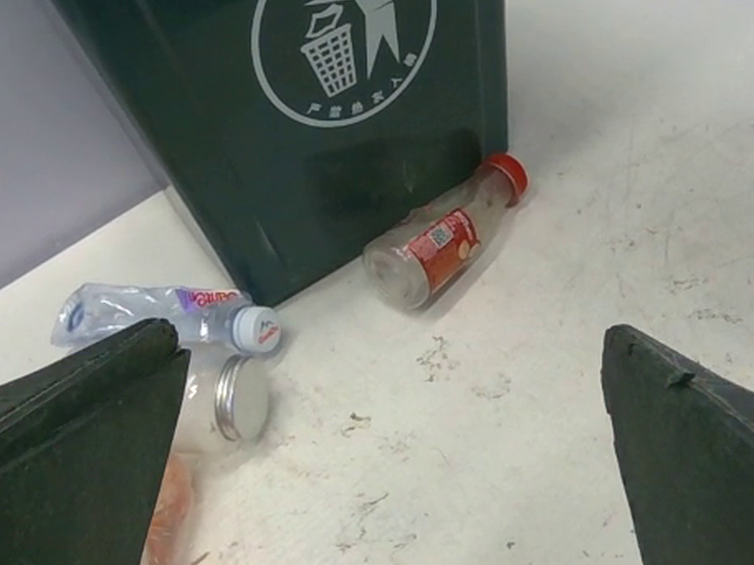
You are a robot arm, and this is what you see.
- If the hand sits mid-frame, which side of it, right or left, has less room to spare because of the silver lid?
- left
- If an object sitting exactly at the photo's centre swapped places with the silver lid, which way would the silver lid move, left or right?
- right
- Starting a slow downward pan at the top of the picture, which would a viewer see before the other: the small red-capped bottle at pixel [424, 250] or the silver lid?
- the small red-capped bottle
- If the robot collected items in top-down order as shown in the photo, which of the small red-capped bottle at pixel [424, 250] or the silver lid would be collected later?
- the silver lid
